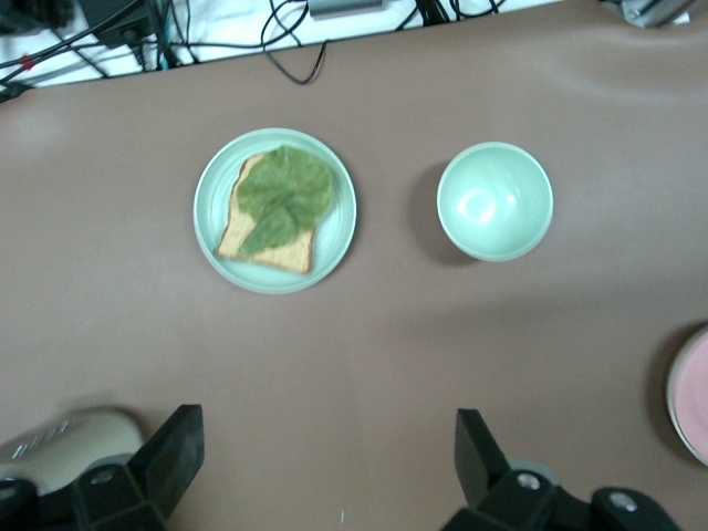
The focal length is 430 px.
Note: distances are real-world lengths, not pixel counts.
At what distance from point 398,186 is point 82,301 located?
43.4 cm

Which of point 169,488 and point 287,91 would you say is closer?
point 169,488

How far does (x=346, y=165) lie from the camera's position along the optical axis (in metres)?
0.550

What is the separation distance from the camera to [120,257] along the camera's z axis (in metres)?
0.550

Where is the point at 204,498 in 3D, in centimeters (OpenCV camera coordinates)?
(-19.9, 29.6, 55.2)

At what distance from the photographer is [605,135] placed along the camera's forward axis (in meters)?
0.552

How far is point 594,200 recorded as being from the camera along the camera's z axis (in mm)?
552

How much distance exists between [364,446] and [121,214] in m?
0.434

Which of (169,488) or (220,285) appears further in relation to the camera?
(220,285)

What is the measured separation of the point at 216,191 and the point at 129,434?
0.315 metres

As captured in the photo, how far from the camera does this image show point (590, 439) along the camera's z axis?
55.3 centimetres

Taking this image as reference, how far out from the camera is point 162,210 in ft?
1.803

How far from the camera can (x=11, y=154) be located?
549 mm

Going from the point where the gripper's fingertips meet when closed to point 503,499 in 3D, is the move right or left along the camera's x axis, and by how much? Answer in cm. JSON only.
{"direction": "right", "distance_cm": 4.5}

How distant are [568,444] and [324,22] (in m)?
0.633

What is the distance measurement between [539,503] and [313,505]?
52.7 centimetres

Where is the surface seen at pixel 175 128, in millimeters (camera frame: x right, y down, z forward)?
(-235, -182, 549)

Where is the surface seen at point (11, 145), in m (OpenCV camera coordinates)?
(-0.446, -0.161, 0.549)

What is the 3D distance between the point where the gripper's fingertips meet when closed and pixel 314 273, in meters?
0.380

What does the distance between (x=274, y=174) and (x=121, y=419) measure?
0.355 meters

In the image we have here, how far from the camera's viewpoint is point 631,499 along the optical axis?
0.320 ft

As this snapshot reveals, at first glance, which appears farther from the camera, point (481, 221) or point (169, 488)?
point (481, 221)

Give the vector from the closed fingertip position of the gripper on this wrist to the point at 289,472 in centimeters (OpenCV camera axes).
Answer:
(-7.8, 20.0, 38.7)

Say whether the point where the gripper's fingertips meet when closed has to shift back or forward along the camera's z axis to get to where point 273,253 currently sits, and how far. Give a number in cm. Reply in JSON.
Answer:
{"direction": "forward", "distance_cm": 36.2}

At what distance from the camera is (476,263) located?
55.2cm
